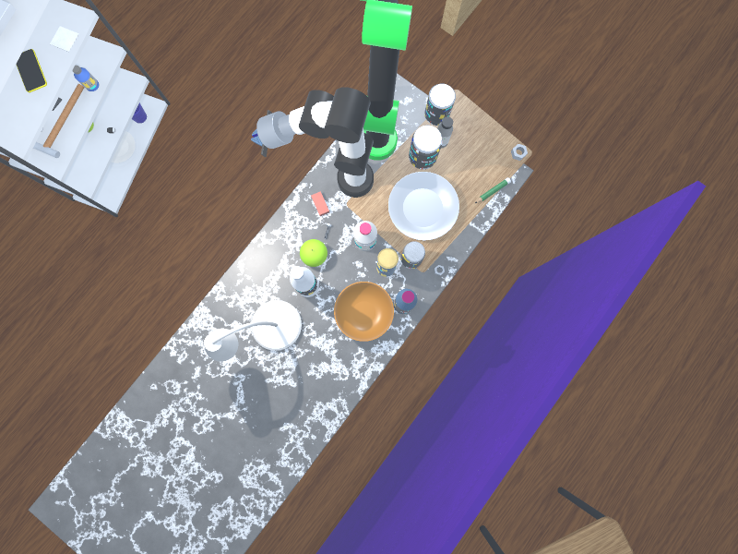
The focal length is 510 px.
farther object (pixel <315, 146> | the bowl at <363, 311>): pixel <315, 146>
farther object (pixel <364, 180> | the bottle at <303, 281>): pixel <364, 180>
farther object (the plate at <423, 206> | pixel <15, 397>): pixel <15, 397>
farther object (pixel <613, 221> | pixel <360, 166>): pixel <613, 221>
